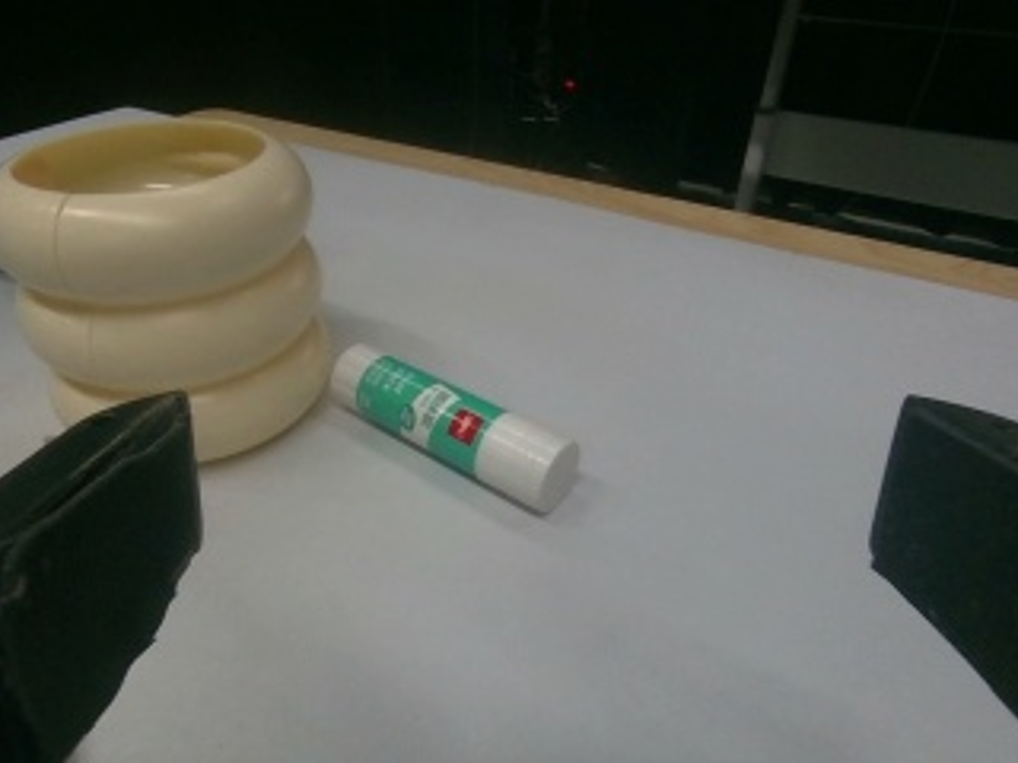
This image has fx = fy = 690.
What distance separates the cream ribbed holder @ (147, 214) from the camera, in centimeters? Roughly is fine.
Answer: Roughly 19cm.
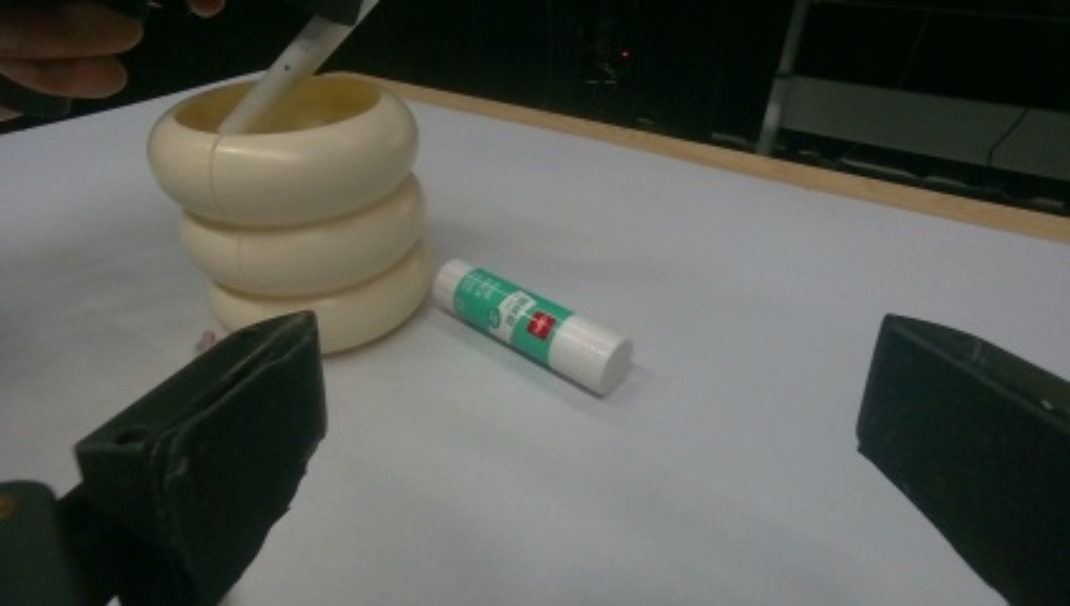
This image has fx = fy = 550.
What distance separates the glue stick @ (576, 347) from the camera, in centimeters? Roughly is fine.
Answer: Roughly 22cm.
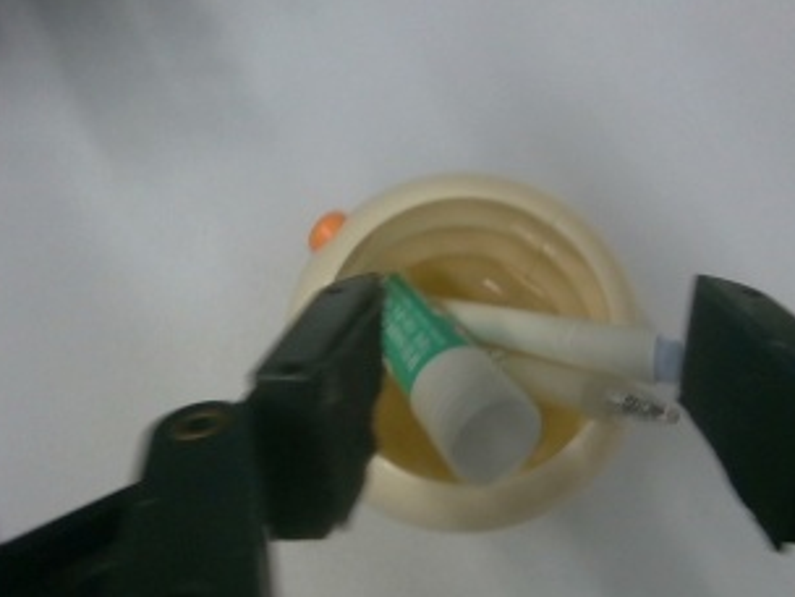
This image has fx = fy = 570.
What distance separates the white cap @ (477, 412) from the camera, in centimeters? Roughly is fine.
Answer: Roughly 13cm.
